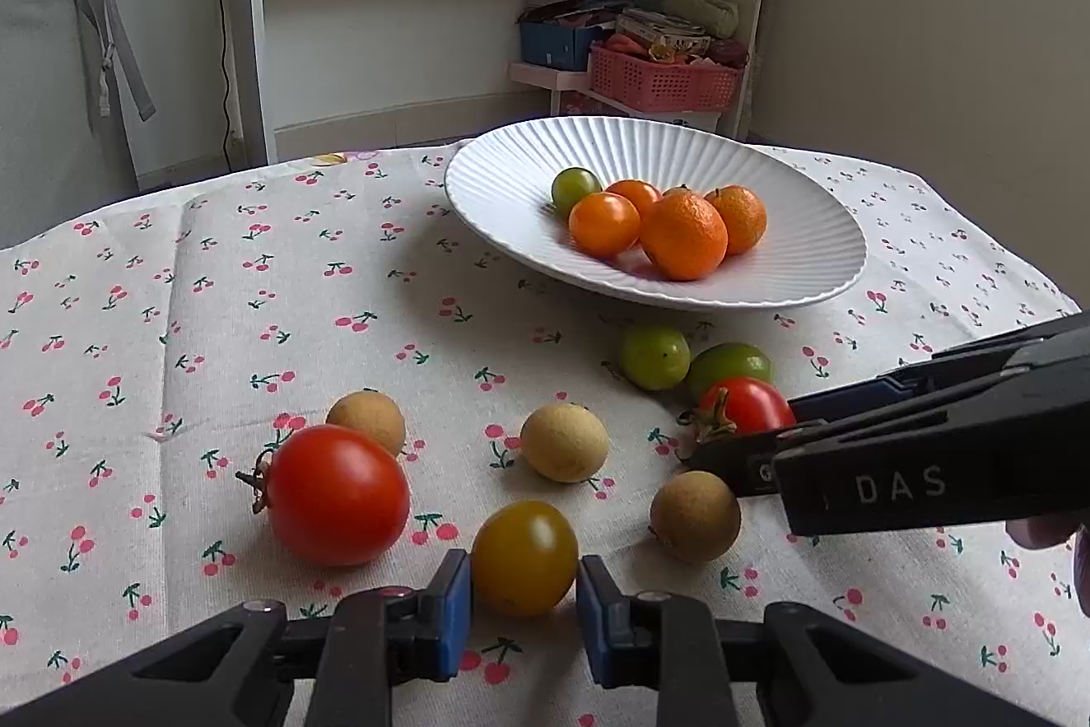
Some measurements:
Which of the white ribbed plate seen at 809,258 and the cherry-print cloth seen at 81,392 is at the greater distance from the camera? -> the white ribbed plate
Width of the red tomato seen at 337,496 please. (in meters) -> about 0.039 meters
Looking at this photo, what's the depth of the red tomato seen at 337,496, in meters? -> about 0.151 meters
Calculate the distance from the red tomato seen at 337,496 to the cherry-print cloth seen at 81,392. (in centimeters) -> about 15.5 centimeters
